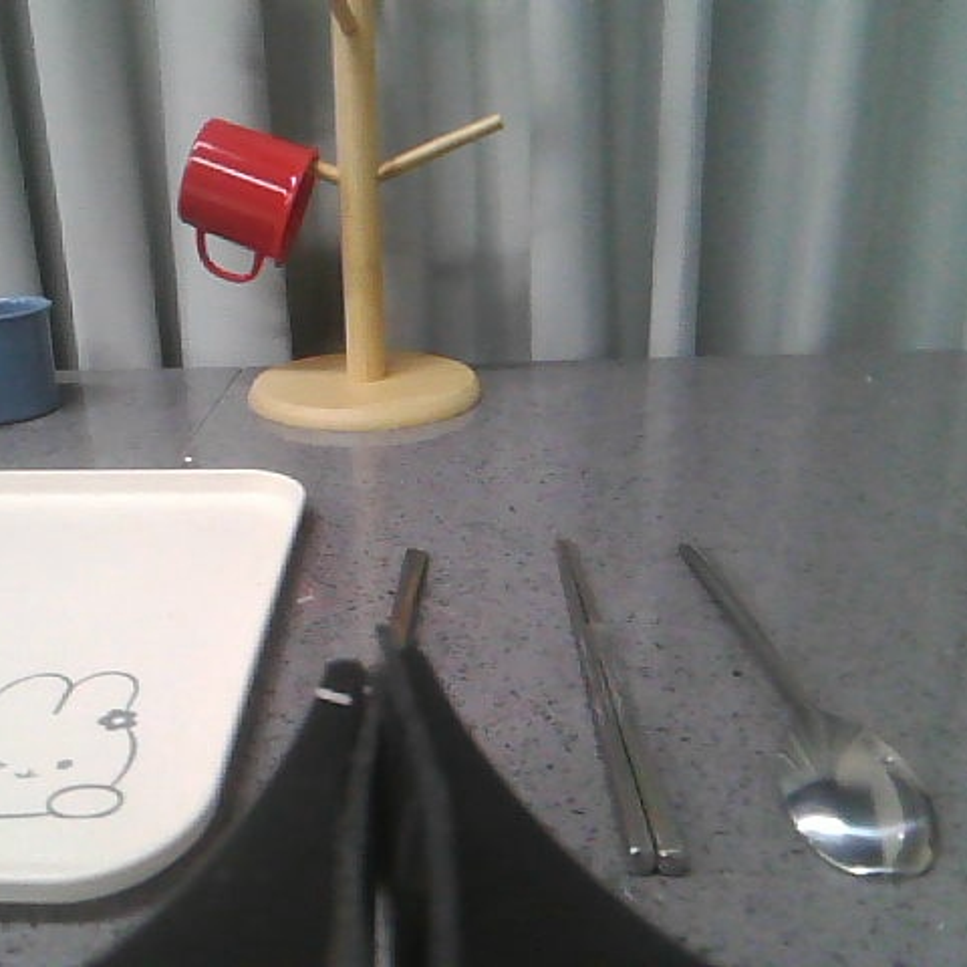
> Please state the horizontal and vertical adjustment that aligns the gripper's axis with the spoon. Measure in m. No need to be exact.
0.12 m right and 0.10 m down
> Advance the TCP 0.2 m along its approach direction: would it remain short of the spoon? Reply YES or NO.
NO
